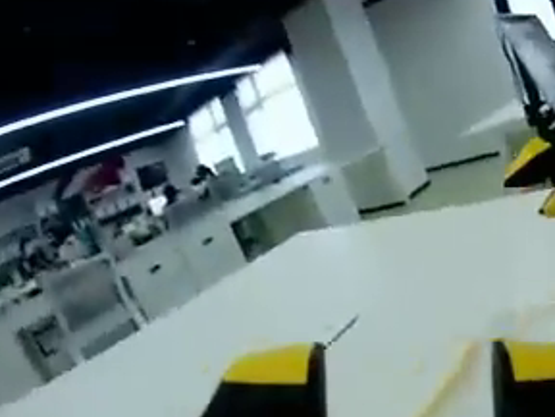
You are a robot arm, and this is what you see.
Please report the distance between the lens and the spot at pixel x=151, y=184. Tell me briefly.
It's roughly 17.0 feet from the lens.
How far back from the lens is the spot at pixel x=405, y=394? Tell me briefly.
Close to 1.2 feet.
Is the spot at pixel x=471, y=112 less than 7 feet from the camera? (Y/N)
N
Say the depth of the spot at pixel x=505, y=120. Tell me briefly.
6.5 feet or so.
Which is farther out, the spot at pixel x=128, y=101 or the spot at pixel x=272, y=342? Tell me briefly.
I think the spot at pixel x=128, y=101.
